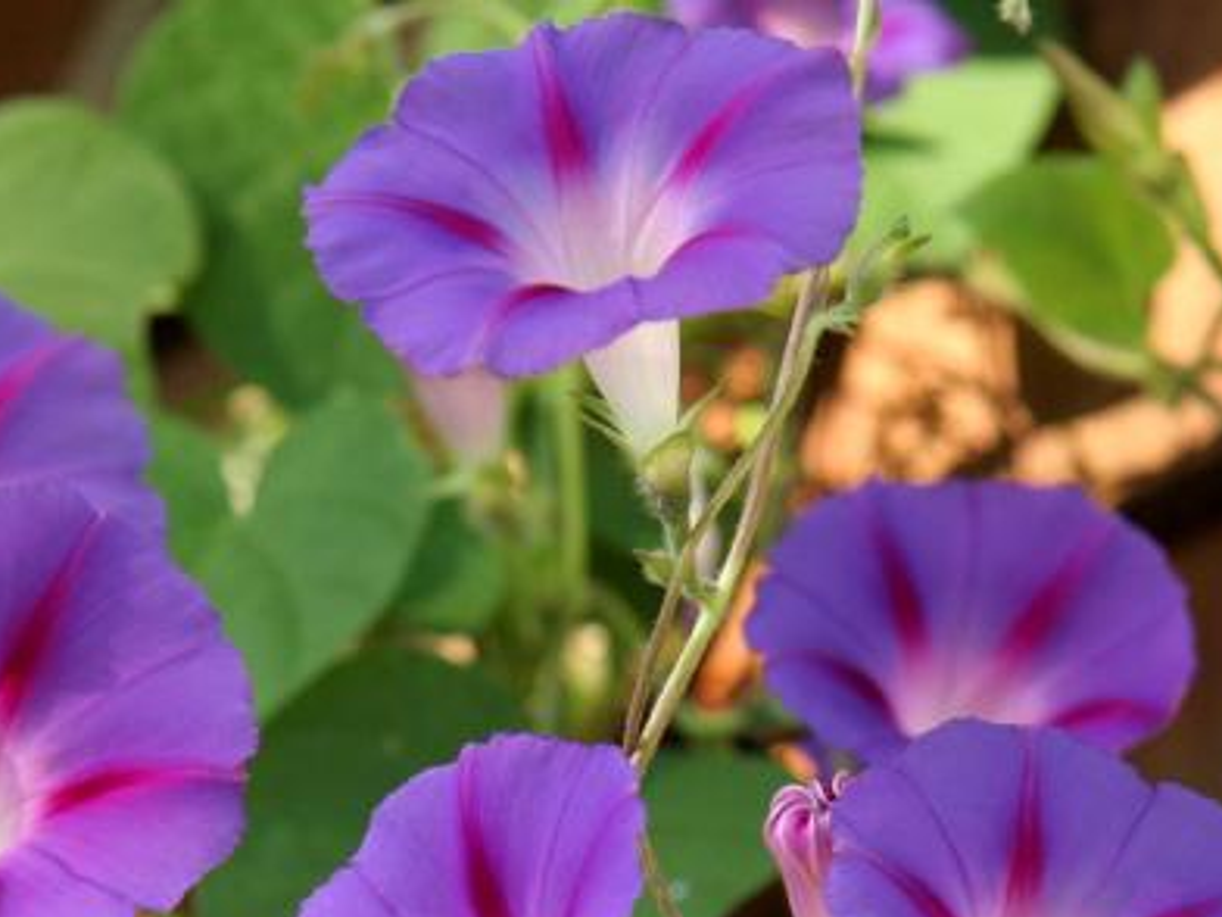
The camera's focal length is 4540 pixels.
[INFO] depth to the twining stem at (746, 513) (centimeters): 45.3
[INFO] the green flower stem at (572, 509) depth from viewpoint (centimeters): 66.7
